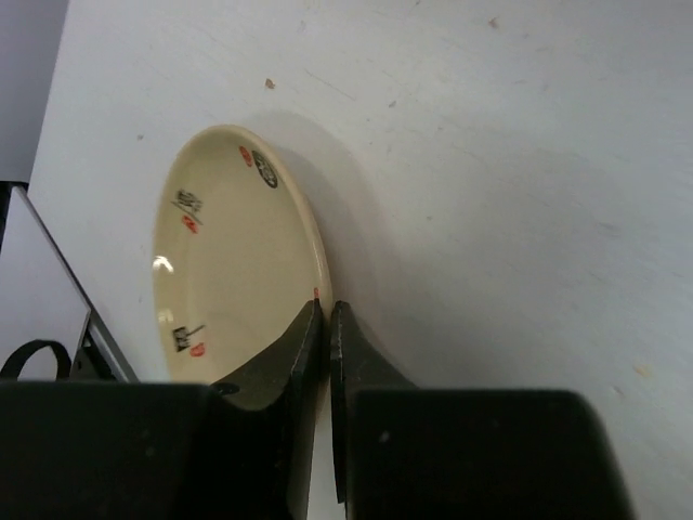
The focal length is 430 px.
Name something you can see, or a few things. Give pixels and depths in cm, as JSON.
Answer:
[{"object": "cream plate", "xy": [233, 270], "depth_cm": 20.3}]

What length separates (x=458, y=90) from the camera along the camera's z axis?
0.471 ft

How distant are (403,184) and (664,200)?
0.079 m

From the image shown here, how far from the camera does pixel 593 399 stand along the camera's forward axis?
0.119 m

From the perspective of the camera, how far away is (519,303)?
0.428ft

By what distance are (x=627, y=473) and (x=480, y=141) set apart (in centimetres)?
10.6

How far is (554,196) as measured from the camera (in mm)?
123

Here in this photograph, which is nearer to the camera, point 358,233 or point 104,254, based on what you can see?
point 358,233

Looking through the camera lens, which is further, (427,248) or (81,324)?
(81,324)

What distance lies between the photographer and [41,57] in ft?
1.217

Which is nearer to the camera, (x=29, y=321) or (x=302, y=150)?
(x=302, y=150)

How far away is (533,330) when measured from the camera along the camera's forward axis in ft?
0.422

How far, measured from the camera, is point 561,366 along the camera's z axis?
124mm

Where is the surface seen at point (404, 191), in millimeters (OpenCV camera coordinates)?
(21, -28, 156)

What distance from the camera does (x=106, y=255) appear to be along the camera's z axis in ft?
0.983

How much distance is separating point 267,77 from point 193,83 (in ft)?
0.201

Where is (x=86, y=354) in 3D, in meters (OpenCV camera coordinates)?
(-0.196, 0.066, 0.315)

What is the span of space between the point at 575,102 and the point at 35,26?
43.4 cm
